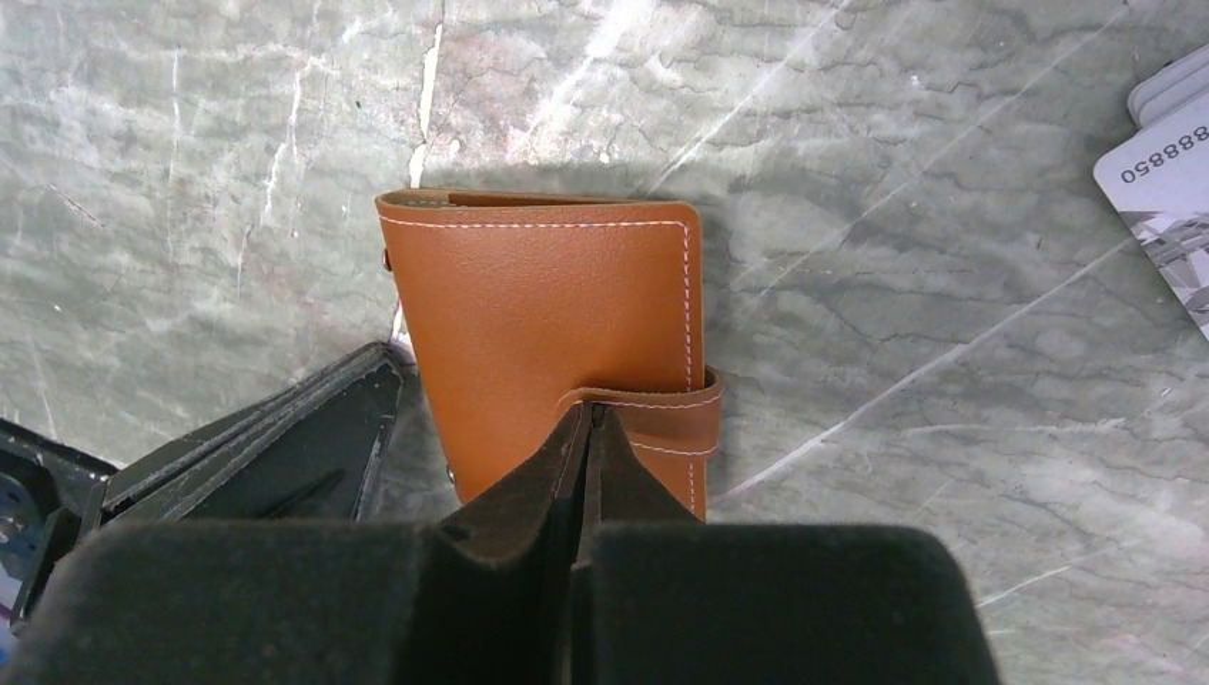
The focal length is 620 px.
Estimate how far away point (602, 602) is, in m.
0.031
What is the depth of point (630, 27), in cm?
12.4
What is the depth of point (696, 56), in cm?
12.4
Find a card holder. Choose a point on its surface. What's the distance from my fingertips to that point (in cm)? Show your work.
Where the fingertips would meet: at (591, 417), depth ~ 14.9 cm
Card holder: at (548, 281), depth ~ 14.1 cm
Ahead = object depth - fingertip depth = 14.1 - 14.9 = -0.8 cm
Right of the fingertips ~ -1.0 cm
Down from the fingertips ~ -3.2 cm
Total distance = sqrt(ahead**2 + right**2 + down**2) = sqrt((-0.8)**2 + (-1.0)**2 + (-3.2)**2) = 3.4 cm
